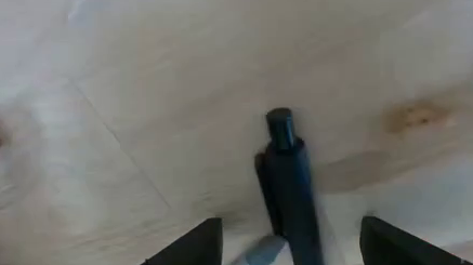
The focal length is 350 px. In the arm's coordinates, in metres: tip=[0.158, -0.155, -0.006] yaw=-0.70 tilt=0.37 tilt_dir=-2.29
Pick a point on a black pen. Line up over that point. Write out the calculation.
Black pen: at (299, 236)
Spot straight below the gripper: (293, 235)
Offset right in the picture ≈ 0.002 m
Offset up in the picture ≈ 0.001 m
Picture right, in the arm's axes = (cos(yaw), sin(yaw)) = (cos(-0.70), sin(-0.70)) = (0.765, -0.644)
Picture up, in the arm's axes = (-sin(yaw), cos(yaw)) = (0.644, 0.765)
Move = offset right * picture right + offset up * picture up = 0.002 * (0.765, -0.644) + 0.001 * (0.644, 0.765) = (0.002, -0.001) m
New position = tip + move = (0.158, -0.155) + (0.002, -0.001) = (0.160, -0.156) m
Distance to move = sqrt(0.002^2 + (-0.001)^2) = 0.002 m
Lined up before the move (within 0.02 m)? 0.002 < 0.02, so yes
